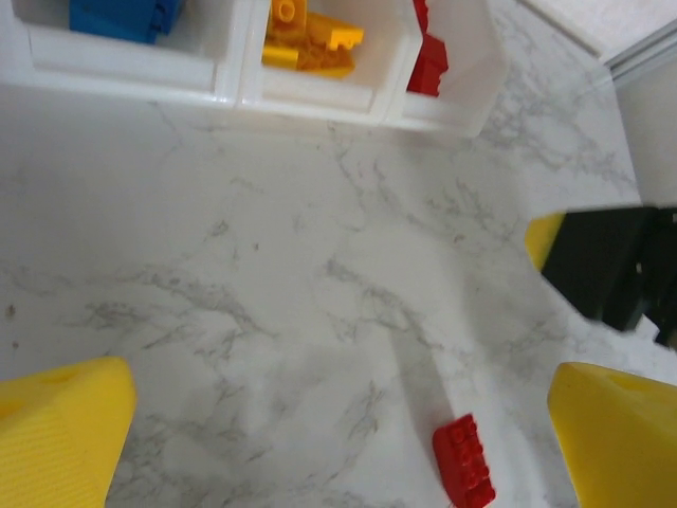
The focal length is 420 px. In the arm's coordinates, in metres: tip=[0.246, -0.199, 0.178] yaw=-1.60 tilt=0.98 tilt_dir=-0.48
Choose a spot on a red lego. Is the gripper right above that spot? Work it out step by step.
Red lego: at (459, 452)
Spot straight below the gripper: (176, 383)
Error right in the image ≈ 0.195 m
Error up in the image ≈ -0.043 m
Image right, in the arm's axes = (cos(yaw), sin(yaw)) = (cos(-1.60), sin(-1.60)) = (-0.029, -1.000)
Image up, in the arm's axes = (-sin(yaw), cos(yaw)) = (1.000, -0.029)
Move = error right * image right + error up * image up = 0.195 * (-0.029, -1.000) + (-0.043) * (1.000, -0.029) = (-0.049, -0.194) m
Target = tip + move = (0.246, -0.199) + (-0.049, -0.194) = (0.197, -0.393) m
Length of the move = sqrt((-0.049)^2 + (-0.194)^2) = 0.200 m
Lined up (within 0.02 m)? 0.200 >= 0.02, so no
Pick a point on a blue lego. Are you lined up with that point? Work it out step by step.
Blue lego: at (130, 20)
Spot straight below the gripper: (176, 383)
Error right in the image ≈ -0.061 m
Error up in the image ≈ 0.198 m
Image right, in the arm's axes = (cos(yaw), sin(yaw)) = (cos(-1.60), sin(-1.60)) = (-0.029, -1.000)
Image up, in the arm's axes = (-sin(yaw), cos(yaw)) = (1.000, -0.029)
Move = error right * image right + error up * image up = -0.061 * (-0.029, -1.000) + 0.198 * (1.000, -0.029) = (0.200, 0.055) m
Target = tip + move = (0.246, -0.199) + (0.200, 0.055) = (0.446, -0.144) m
Length of the move = sqrt(0.200^2 + 0.055^2) = 0.207 m
Lined up (within 0.02 m)? 0.207 >= 0.02, so no
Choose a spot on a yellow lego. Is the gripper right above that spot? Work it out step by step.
Yellow lego: at (328, 31)
Spot straight below the gripper: (176, 383)
Error right in the image ≈ 0.062 m
Error up in the image ≈ 0.246 m
Image right, in the arm's axes = (cos(yaw), sin(yaw)) = (cos(-1.60), sin(-1.60)) = (-0.029, -1.000)
Image up, in the arm's axes = (-sin(yaw), cos(yaw)) = (1.000, -0.029)
Move = error right * image right + error up * image up = 0.062 * (-0.029, -1.000) + 0.246 * (1.000, -0.029) = (0.244, -0.069) m
Target = tip + move = (0.246, -0.199) + (0.244, -0.069) = (0.490, -0.268) m
Length of the move = sqrt(0.244^2 + (-0.069)^2) = 0.254 m
Lined up (within 0.02 m)? 0.254 >= 0.02, so no
